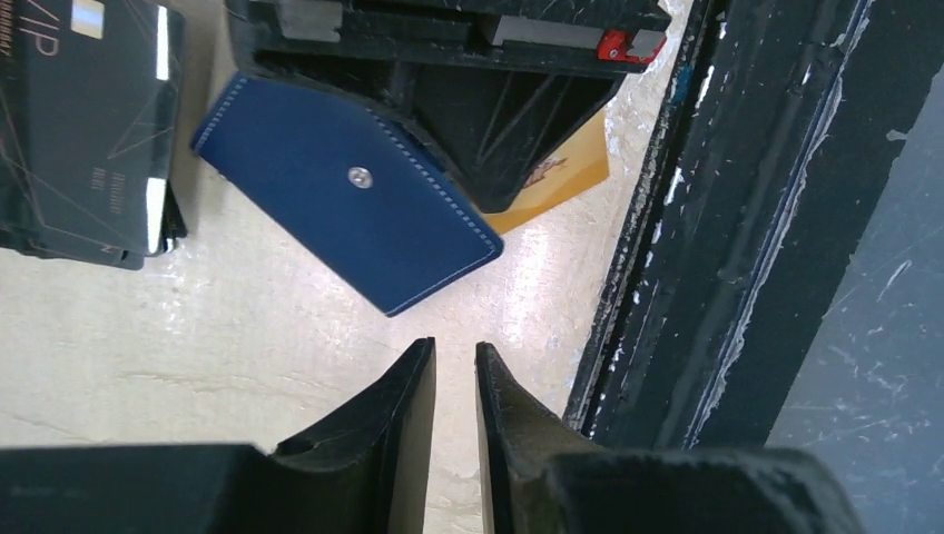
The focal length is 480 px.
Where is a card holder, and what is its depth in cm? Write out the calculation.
Position in the image: (328, 167)
Opposite edges: (230, 82), (457, 278)
Apparent span = √((457 - 230)² + (278 - 82)²) = 300 px
Real span ≈ 10.3 cm
Depth = focal length · real span / apparent span = 480 · 10.3 / 300 = 16.5 cm
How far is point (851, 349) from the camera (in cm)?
26.7
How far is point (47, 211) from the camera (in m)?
0.167
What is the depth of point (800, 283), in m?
0.247
